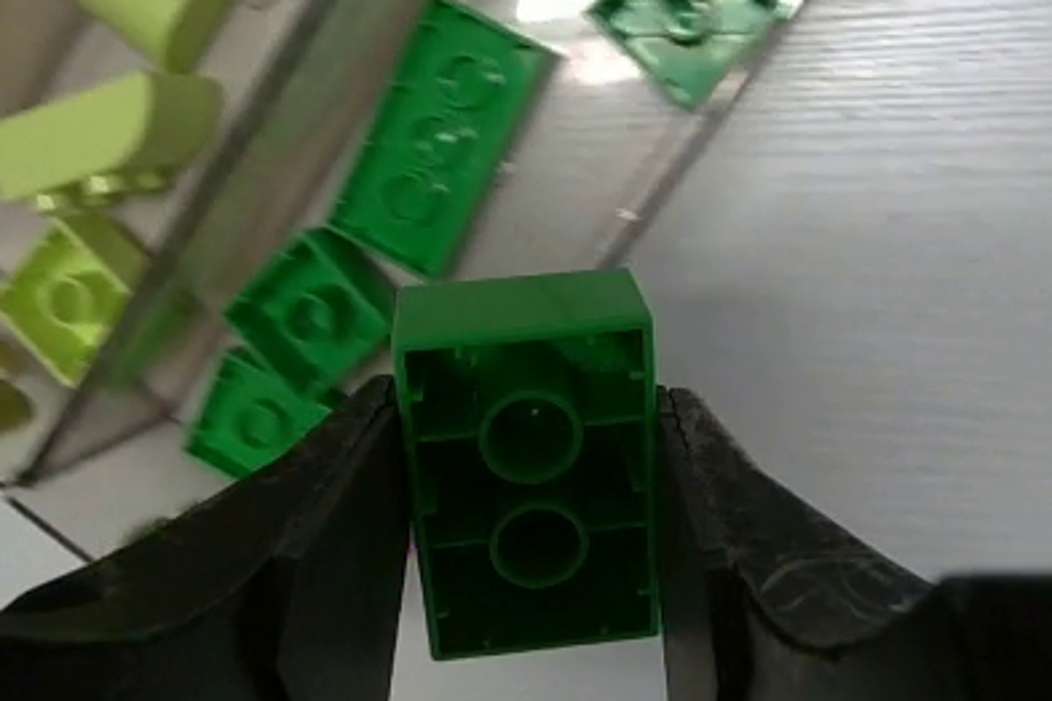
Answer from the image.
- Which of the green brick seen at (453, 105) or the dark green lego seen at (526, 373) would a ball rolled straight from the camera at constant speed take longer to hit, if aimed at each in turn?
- the green brick
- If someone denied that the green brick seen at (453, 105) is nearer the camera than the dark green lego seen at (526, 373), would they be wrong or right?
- right
